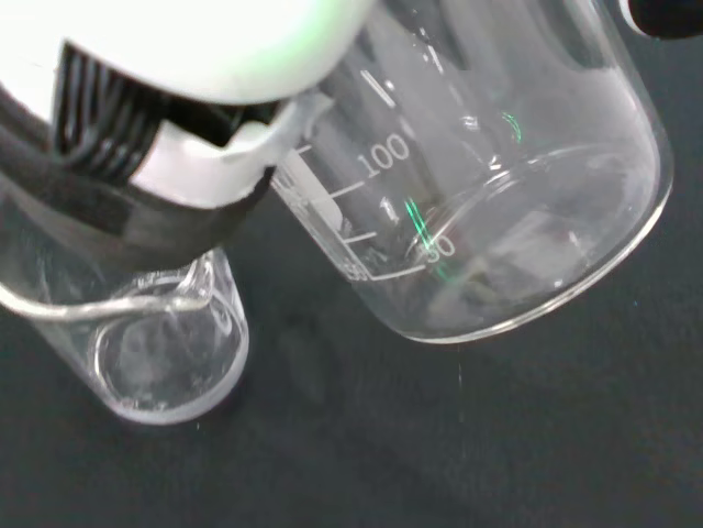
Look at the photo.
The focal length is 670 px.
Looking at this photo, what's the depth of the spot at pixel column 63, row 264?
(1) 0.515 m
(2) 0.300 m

2

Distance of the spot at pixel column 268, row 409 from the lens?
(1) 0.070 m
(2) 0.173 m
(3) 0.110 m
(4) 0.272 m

4

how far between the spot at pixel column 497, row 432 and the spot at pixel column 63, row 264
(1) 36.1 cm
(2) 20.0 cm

2

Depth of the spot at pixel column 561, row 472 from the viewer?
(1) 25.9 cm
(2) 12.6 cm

1

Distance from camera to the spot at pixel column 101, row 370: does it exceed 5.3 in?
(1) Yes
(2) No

1

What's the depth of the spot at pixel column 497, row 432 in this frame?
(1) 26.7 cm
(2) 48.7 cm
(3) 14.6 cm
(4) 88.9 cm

1

